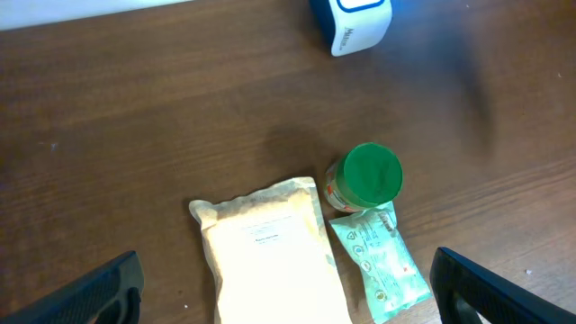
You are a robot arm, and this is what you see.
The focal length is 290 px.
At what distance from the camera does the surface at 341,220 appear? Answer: 349 millimetres
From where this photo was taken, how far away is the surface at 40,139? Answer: 339 millimetres
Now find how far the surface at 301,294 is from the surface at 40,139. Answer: 350 millimetres
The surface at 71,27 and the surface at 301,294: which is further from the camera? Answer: the surface at 71,27
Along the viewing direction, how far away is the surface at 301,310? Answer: 320 millimetres
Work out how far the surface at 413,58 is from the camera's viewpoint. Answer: 453 millimetres
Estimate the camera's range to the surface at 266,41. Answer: 421 millimetres
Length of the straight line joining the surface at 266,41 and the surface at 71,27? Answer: 258 millimetres
